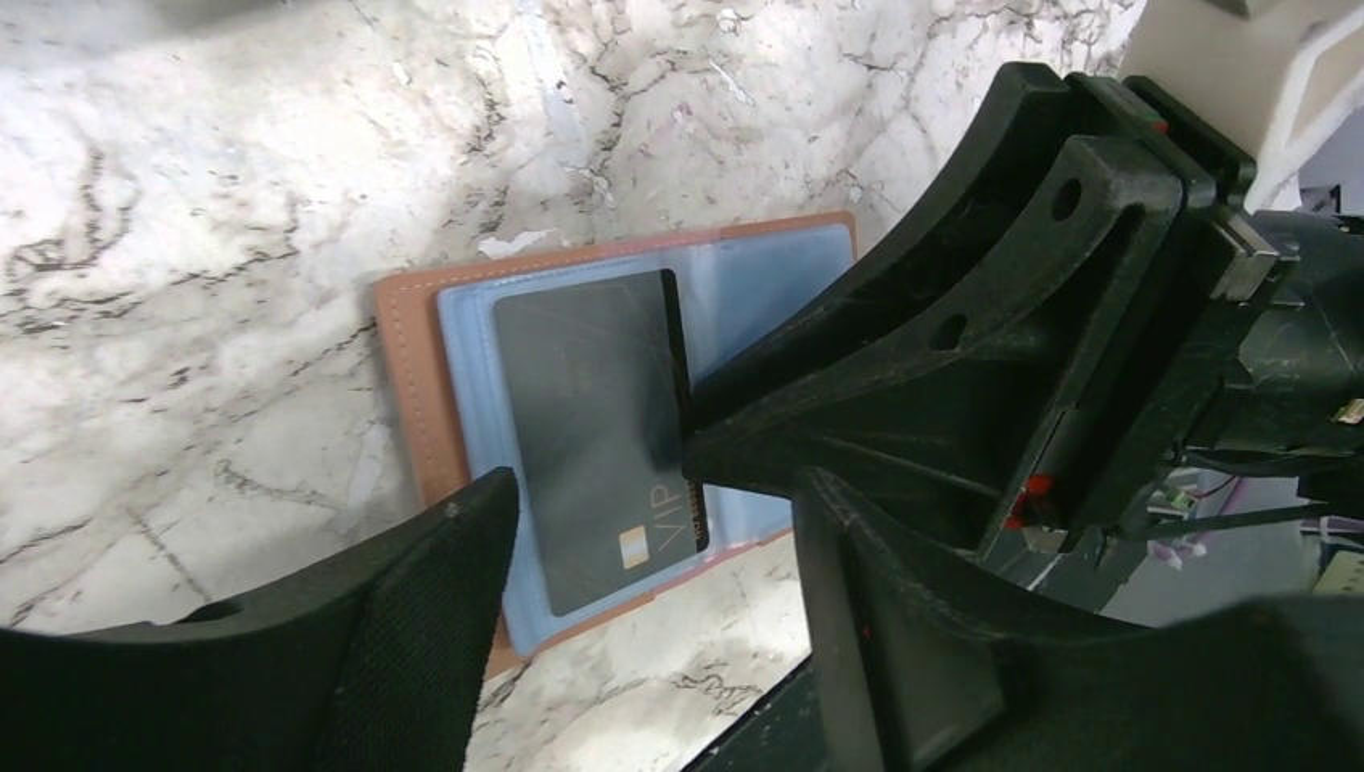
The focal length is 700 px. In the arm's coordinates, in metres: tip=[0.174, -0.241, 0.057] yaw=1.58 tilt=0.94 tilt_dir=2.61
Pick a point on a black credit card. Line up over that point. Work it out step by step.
Black credit card: pixel (589, 336)
Spot straight below the gripper: (570, 452)
Gap right in the picture: about 0.006 m
Gap up in the picture: about 0.030 m
Picture right, in the arm's axes = (cos(yaw), sin(yaw)) = (cos(1.58), sin(1.58)) = (-0.009, 1.000)
Picture up, in the arm's axes = (-sin(yaw), cos(yaw)) = (-1.000, -0.009)
Move = gap right * picture right + gap up * picture up = 0.006 * (-0.009, 1.000) + 0.030 * (-1.000, -0.009) = (-0.030, 0.006) m
Target = tip + move = (0.174, -0.241) + (-0.030, 0.006) = (0.144, -0.235) m
Length of the move = sqrt((-0.030)^2 + 0.006^2) = 0.031 m
Lined up to begin with (within 0.02 m)? 0.031 >= 0.02, so no
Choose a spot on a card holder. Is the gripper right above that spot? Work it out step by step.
Card holder: pixel (745, 277)
Spot straight below the gripper: (570, 452)
Gap right in the picture: about 0.058 m
Gap up in the picture: about 0.047 m
Picture right, in the arm's axes = (cos(yaw), sin(yaw)) = (cos(1.58), sin(1.58)) = (-0.009, 1.000)
Picture up, in the arm's axes = (-sin(yaw), cos(yaw)) = (-1.000, -0.009)
Move = gap right * picture right + gap up * picture up = 0.058 * (-0.009, 1.000) + 0.047 * (-1.000, -0.009) = (-0.048, 0.058) m
Target = tip + move = (0.174, -0.241) + (-0.048, 0.058) = (0.126, -0.183) m
Length of the move = sqrt((-0.048)^2 + 0.058^2) = 0.075 m
Lined up (within 0.02 m)? 0.075 >= 0.02, so no
